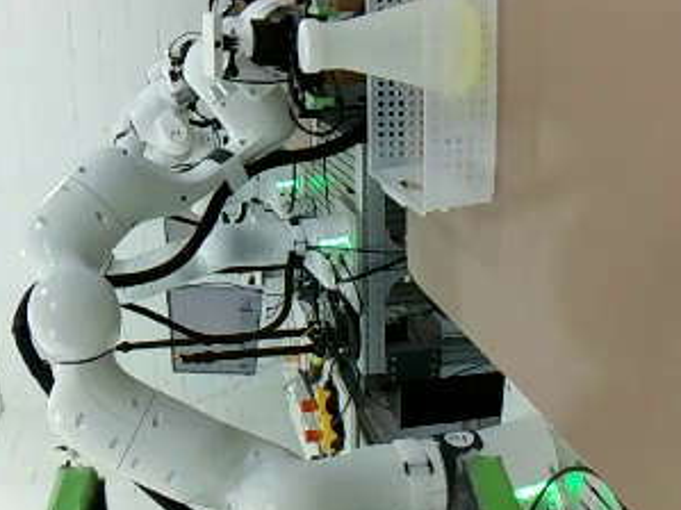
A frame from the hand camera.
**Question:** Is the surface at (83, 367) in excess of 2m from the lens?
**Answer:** nope

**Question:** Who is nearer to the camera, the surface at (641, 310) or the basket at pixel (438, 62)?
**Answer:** the surface at (641, 310)

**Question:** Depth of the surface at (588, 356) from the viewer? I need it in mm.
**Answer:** 625mm

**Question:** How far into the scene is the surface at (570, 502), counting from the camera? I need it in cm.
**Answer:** 92.6cm

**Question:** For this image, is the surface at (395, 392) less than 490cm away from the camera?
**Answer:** yep

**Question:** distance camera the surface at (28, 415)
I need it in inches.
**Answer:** 193.1in

